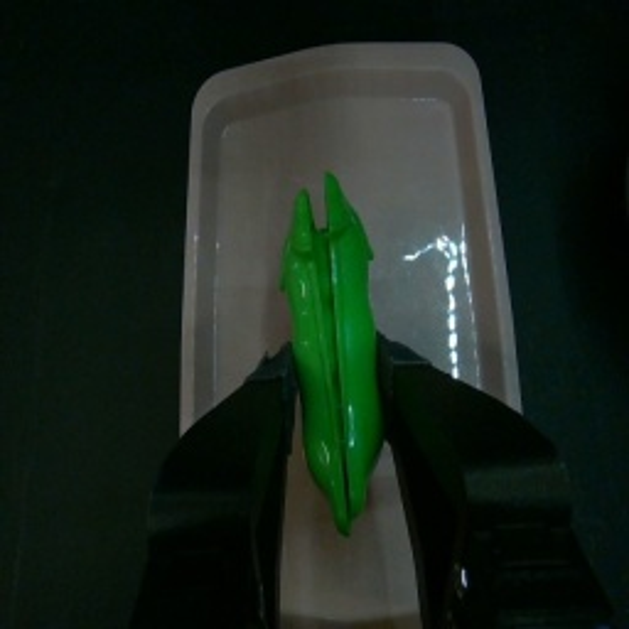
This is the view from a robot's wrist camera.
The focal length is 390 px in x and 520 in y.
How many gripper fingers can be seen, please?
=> Two gripper fingers can be seen.
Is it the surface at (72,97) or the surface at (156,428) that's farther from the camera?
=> the surface at (72,97)
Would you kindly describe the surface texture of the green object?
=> The green object has a smooth, glossy surface with a groove running along its length.
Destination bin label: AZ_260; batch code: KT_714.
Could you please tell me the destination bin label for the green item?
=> AZ_260
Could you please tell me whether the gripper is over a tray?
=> Yes, the gripper is over a pale tray.
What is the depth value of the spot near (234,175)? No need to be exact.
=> 19 centimeters
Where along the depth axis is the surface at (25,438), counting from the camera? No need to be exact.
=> 18 centimeters
